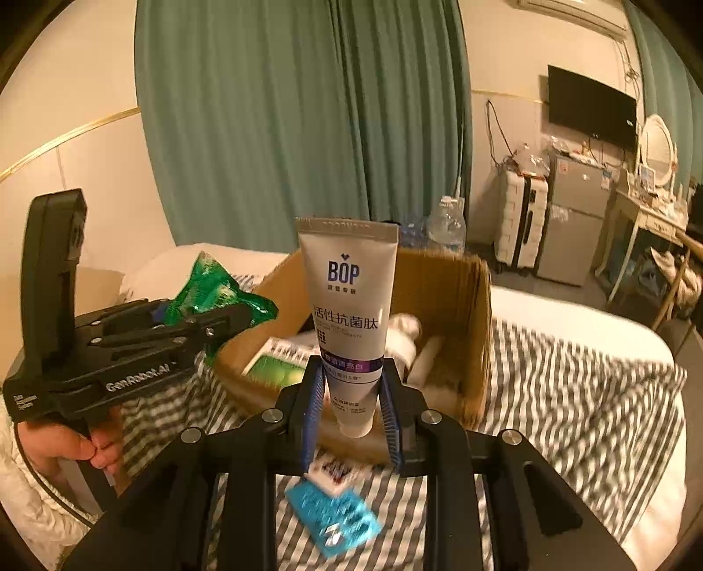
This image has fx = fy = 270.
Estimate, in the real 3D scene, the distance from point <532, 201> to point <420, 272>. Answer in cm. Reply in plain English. distance from point <532, 201> to point <420, 272> is roughly 136.7 cm
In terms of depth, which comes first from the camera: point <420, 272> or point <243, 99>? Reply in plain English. Weighing point <420, 272> against point <243, 99> for camera distance, the nearer is point <420, 272>.
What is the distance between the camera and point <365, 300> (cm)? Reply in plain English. Point <365, 300> is at a depth of 8.3 cm.
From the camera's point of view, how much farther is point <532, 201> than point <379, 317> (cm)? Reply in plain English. Seen from the camera, point <532, 201> lies further off than point <379, 317> by about 113.4 cm.
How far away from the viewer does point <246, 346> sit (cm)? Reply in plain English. The depth of point <246, 346> is 31.9 cm.
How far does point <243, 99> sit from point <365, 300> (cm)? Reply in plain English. The Euclidean distance from point <365, 300> to point <243, 99> measures 133.7 cm.
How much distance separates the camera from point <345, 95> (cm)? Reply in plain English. From the viewpoint of this photo, point <345, 95> is 164.9 cm away.
